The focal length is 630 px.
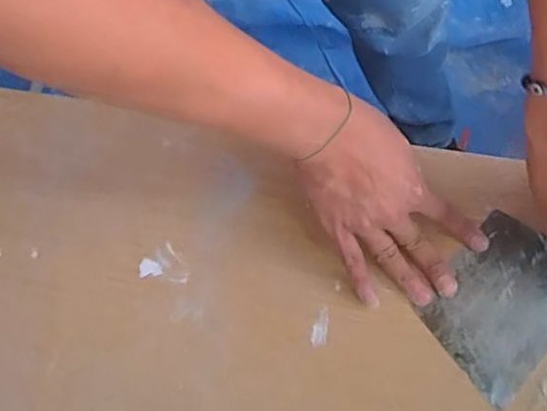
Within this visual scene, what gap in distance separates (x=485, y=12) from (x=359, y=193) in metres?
1.002

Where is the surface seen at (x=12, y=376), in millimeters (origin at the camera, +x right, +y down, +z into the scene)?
(-206, 135, 522)

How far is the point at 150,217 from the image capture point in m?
0.551

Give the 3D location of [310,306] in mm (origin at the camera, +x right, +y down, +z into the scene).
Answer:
(30, 81, 513)

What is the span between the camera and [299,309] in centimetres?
51.4

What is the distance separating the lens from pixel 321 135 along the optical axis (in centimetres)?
42.1

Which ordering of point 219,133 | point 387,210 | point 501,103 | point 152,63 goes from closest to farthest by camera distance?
1. point 152,63
2. point 387,210
3. point 219,133
4. point 501,103

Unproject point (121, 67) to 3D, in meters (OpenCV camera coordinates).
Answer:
(-0.073, -0.066, 0.305)

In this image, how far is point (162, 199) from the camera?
556 mm

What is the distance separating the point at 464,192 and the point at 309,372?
19.4 cm

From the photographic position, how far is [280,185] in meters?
0.552

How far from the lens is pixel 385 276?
1.678 feet

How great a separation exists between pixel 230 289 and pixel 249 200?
0.258 ft

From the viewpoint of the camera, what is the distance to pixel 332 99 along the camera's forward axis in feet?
1.374

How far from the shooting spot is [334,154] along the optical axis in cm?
43.8

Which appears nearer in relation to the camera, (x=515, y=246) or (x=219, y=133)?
(x=515, y=246)

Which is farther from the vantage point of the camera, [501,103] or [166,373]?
[501,103]

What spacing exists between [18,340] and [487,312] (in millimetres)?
376

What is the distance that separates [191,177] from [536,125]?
29.1 cm

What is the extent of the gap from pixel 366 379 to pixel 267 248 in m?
0.131

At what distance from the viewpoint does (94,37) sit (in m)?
0.290

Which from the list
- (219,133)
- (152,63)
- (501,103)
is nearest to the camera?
(152,63)

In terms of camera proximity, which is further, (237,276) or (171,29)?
(237,276)
